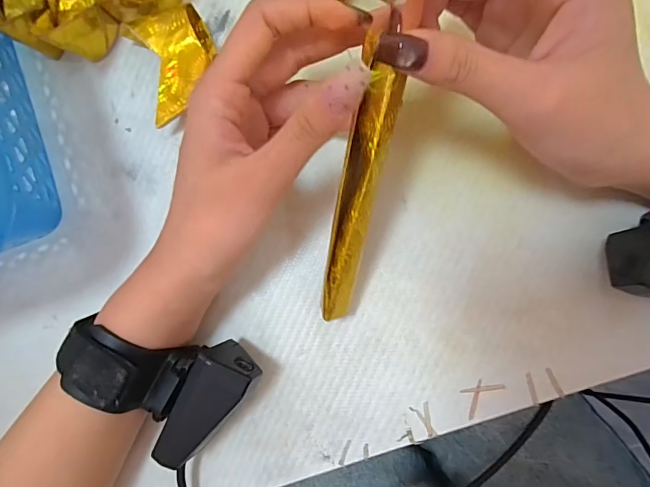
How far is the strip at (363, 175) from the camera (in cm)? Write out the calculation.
Endpoints: (379, 34), (330, 321)
Physical span ≈ 13.1 cm
Span in the image = √((379 - 330)² + (321 - 34)²) = 291 px
Focal length ≈ 430 px
Distance from the camera = focal length · physical span / span in the image = 430 · 13.1 / 291 = 19.4 cm
